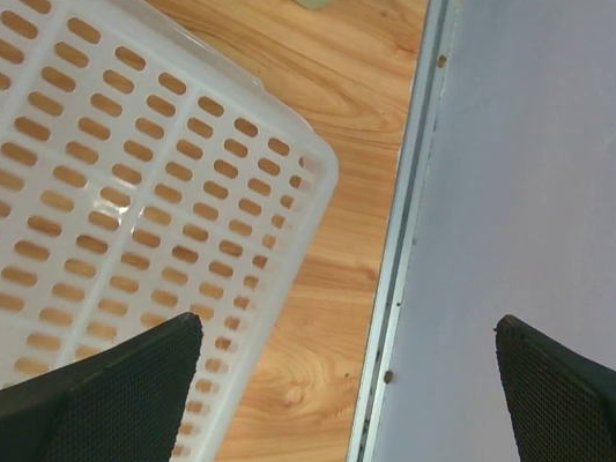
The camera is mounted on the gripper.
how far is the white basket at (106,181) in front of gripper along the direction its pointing 4.5 in
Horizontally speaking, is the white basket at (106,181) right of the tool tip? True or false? false
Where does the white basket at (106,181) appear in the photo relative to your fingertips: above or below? above
